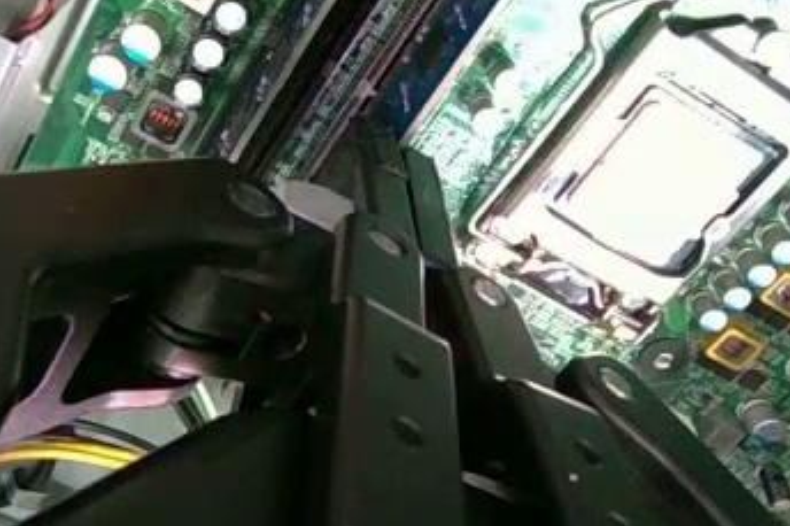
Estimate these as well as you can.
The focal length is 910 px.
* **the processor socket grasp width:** 66 mm
